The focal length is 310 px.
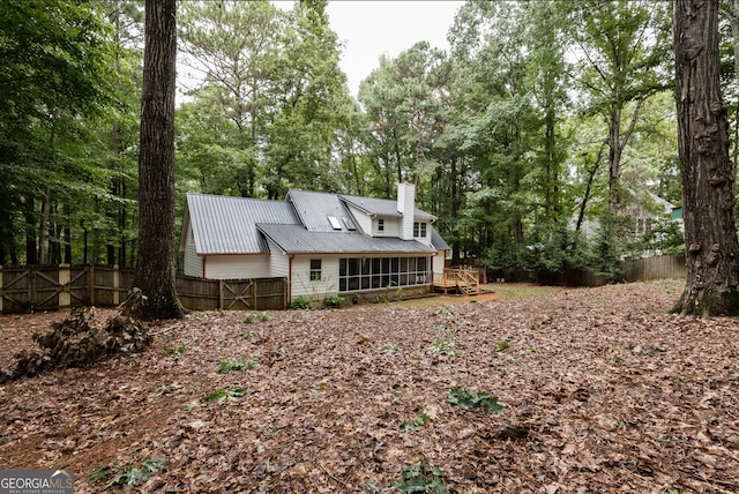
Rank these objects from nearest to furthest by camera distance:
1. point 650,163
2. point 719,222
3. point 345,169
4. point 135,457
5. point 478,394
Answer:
point 135,457, point 478,394, point 719,222, point 650,163, point 345,169

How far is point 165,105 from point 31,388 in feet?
15.5

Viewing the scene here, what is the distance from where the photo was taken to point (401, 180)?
2867cm

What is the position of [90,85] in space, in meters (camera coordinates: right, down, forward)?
(-6.51, -3.76, 7.18)

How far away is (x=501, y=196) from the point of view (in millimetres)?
22719

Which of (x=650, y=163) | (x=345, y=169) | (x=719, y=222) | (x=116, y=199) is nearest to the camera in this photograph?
(x=719, y=222)

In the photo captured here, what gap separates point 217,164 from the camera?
19359 millimetres

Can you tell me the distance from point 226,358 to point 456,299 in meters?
14.2

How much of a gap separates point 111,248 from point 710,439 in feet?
87.3

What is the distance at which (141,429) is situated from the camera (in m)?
2.88

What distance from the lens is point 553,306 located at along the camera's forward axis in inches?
300

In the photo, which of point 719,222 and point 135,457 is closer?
point 135,457

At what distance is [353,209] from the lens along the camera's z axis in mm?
18406

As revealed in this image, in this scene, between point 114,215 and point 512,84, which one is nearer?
point 114,215

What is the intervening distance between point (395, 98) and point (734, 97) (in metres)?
17.1

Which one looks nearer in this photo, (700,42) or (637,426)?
(637,426)

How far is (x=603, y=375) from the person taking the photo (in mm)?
3439

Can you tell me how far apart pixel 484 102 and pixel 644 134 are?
33.1 feet

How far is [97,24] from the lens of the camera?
698cm

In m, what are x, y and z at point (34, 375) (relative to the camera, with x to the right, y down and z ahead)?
(-4.28, 1.64, 3.92)

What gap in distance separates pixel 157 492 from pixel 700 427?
13.5ft

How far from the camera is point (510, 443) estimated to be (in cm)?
245

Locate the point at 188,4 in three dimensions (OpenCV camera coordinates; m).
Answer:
(-10.25, -13.78, 17.44)
